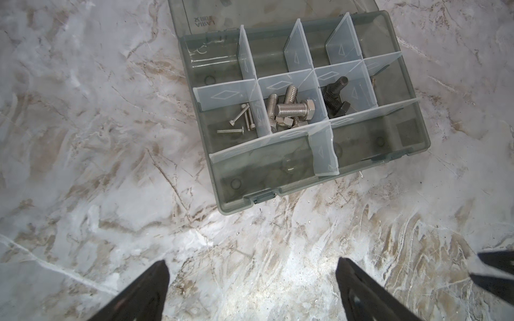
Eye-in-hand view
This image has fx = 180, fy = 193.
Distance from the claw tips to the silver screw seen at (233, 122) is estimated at 7 inches.
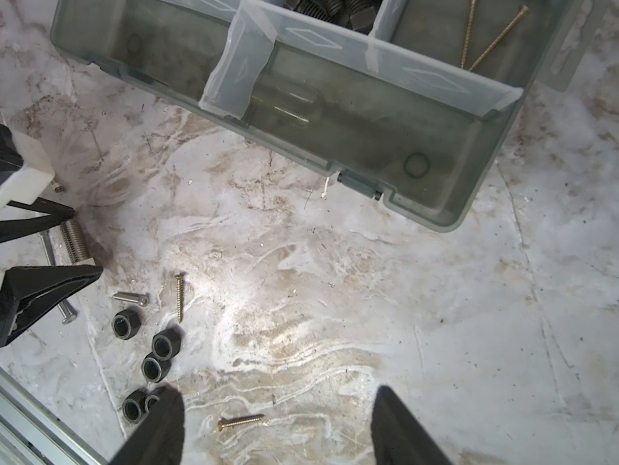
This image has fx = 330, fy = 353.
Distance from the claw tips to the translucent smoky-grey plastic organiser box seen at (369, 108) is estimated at 7 inches.
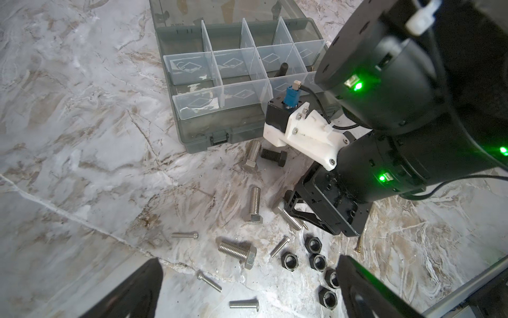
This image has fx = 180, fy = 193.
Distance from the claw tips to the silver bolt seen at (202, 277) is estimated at 7 inches.
